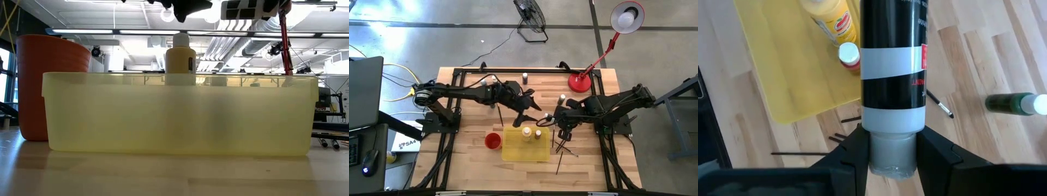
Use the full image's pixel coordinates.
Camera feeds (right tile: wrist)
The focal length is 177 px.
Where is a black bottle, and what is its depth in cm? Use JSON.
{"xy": [892, 65], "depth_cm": 7.8}
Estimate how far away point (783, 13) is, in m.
0.337
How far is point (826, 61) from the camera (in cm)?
33.5
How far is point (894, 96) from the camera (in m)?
0.080
